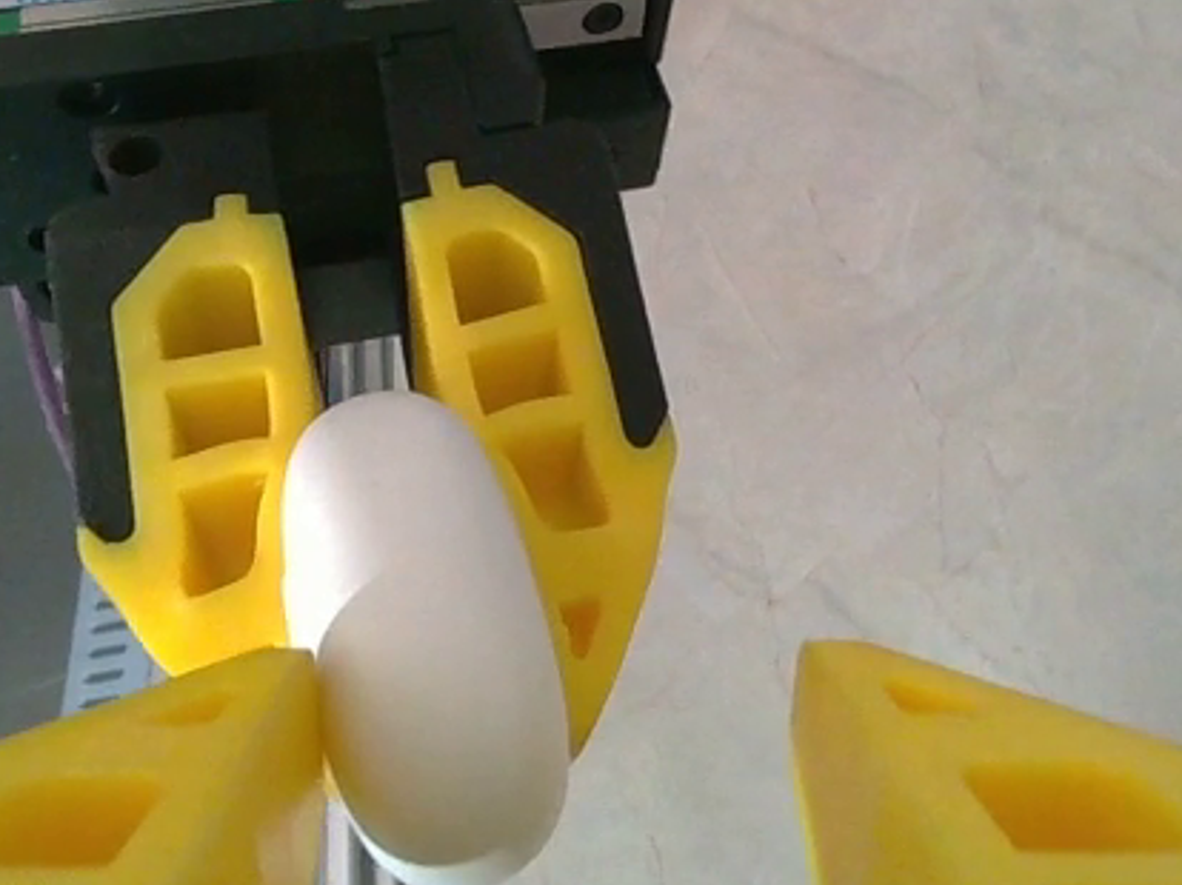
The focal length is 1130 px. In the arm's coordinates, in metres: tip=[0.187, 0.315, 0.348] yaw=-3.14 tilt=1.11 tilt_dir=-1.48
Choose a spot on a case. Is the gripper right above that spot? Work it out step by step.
Case: pixel (429, 635)
Spot straight below the gripper: (558, 704)
Error right in the picture ≈ -0.009 m
Error up in the picture ≈ 0.003 m
Picture right, in the arm's axes = (cos(yaw), sin(yaw)) = (cos(-3.14), sin(-3.14)) = (-1.000, -0.002)
Picture up, in the arm's axes = (-sin(yaw), cos(yaw)) = (0.002, -1.000)
Move = error right * picture right + error up * picture up = -0.009 * (-1.000, -0.002) + 0.003 * (0.002, -1.000) = (0.009, -0.003) m
New position = tip + move = (0.187, 0.315) + (0.009, -0.003) = (0.196, 0.312) m
Distance to move = sqrt(0.009^2 + (-0.003)^2) = 0.009 m
Lined up (within 0.02 m)? 0.009 < 0.02, so yes
